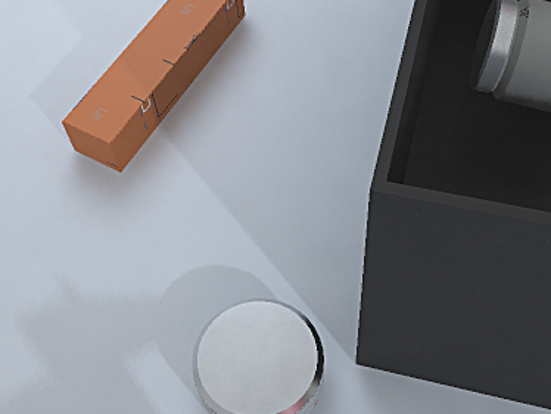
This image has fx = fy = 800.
closest to lens, the spot at pixel 220,373 or the box at 155,69	the spot at pixel 220,373
depth of the can at 258,367	51 centimeters
the spot at pixel 425,366 depth	51 centimeters
